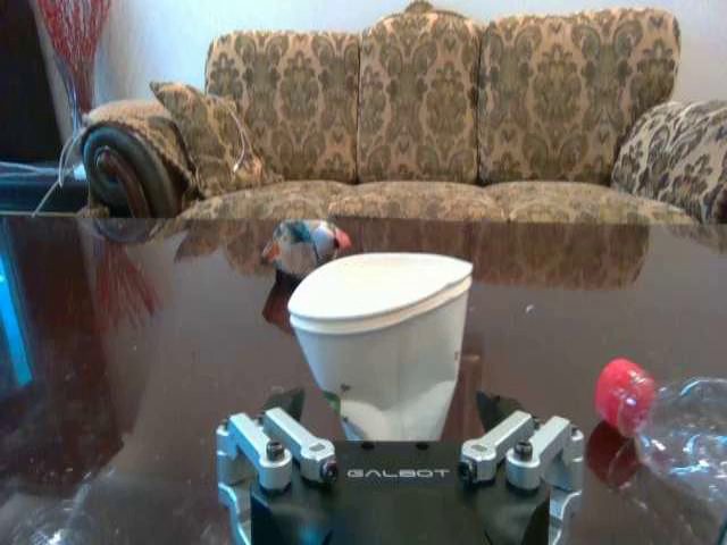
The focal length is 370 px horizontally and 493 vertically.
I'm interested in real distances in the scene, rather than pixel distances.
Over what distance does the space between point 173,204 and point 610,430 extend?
1317 millimetres

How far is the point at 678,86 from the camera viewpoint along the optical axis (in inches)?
66.16

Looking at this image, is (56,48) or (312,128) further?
(56,48)

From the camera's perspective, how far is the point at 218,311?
0.387 metres

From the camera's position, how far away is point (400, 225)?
0.672m

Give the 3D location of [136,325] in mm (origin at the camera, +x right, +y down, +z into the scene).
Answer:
(-232, 36, 368)

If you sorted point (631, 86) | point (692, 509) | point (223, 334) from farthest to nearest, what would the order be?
point (631, 86) → point (223, 334) → point (692, 509)

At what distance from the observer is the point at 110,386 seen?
0.914ft

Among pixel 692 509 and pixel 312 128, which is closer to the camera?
pixel 692 509

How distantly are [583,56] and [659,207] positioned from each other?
2.155ft

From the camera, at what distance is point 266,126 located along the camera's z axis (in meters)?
1.669

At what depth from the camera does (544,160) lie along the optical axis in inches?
58.75

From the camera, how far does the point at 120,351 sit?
1.064 ft

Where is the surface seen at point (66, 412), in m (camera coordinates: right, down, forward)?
(-0.210, 0.071, 0.254)

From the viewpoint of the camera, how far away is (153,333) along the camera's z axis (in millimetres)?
350

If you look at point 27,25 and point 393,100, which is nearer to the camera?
point 393,100

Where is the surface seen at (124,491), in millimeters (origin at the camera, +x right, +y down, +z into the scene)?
(-130, 86, 196)

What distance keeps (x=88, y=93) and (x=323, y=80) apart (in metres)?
1.355

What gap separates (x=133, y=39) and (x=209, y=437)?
2.390 meters

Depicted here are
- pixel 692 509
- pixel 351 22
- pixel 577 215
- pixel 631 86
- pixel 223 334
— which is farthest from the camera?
pixel 351 22

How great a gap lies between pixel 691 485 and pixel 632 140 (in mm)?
1552

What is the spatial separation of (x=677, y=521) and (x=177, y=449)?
267mm

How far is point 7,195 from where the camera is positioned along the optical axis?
4.590ft
